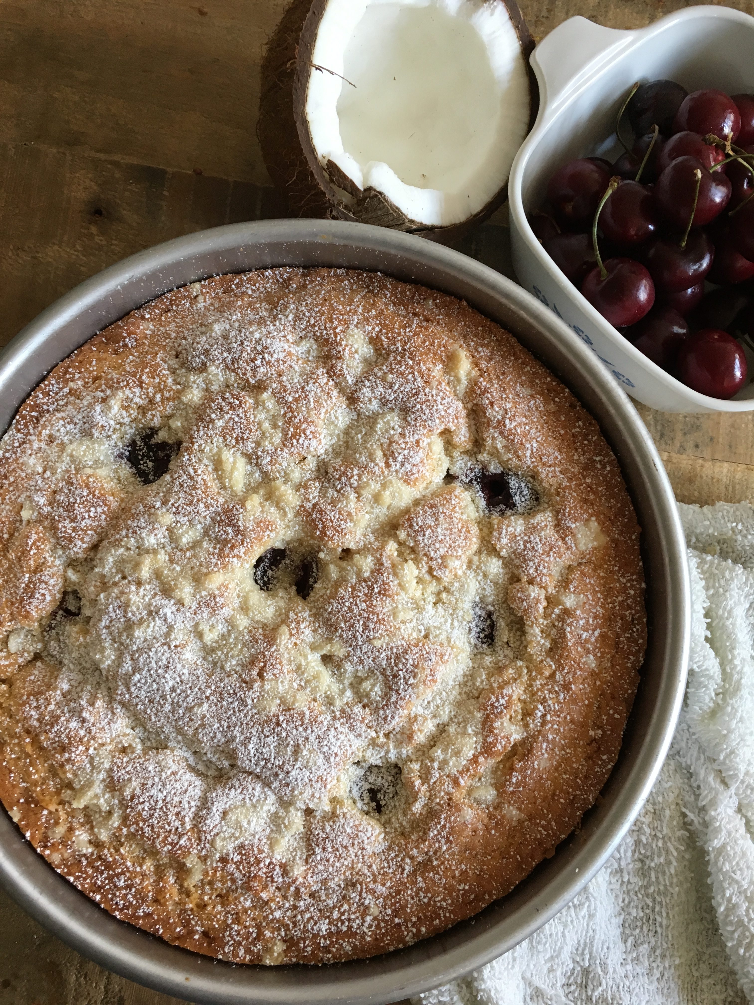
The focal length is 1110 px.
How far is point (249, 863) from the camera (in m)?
0.33
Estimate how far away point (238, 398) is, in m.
0.35
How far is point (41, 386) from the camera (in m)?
0.36
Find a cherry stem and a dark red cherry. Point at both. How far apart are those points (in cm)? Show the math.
Cherry stem: pixel (596, 218), depth ≈ 37.1 cm
Dark red cherry: pixel (686, 193), depth ≈ 36.2 cm
Offset in the image plane ≈ 2.8 cm
Depth offset = 37.1 - 36.2 = 0.9 cm
Total distance = √(offset in the image plane² + depth offset²) = √(2.8² + 0.9²) = 2.9 cm
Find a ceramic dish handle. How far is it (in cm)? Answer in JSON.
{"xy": [573, 57], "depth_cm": 37.3}
